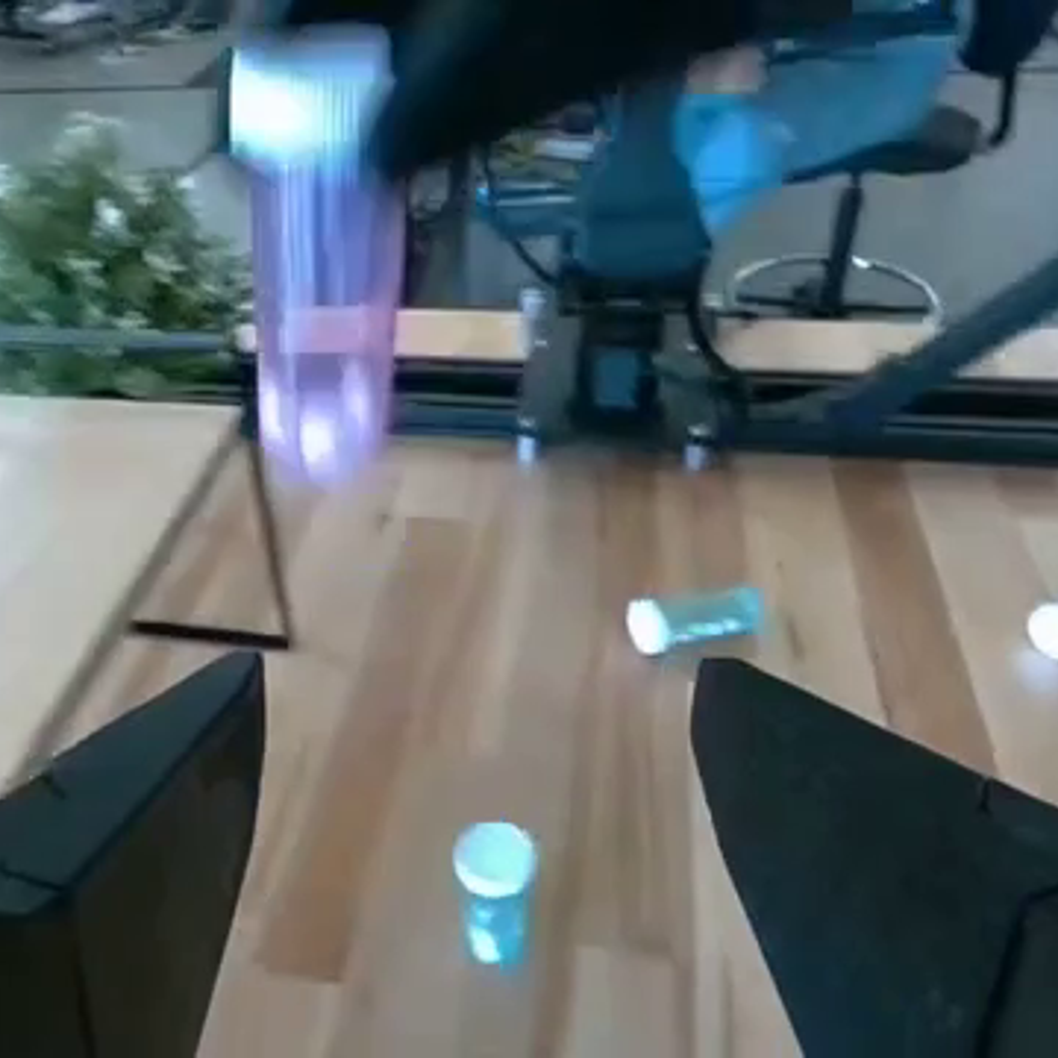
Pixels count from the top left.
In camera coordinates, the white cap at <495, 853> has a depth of 34 cm.
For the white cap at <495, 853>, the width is 3 cm.
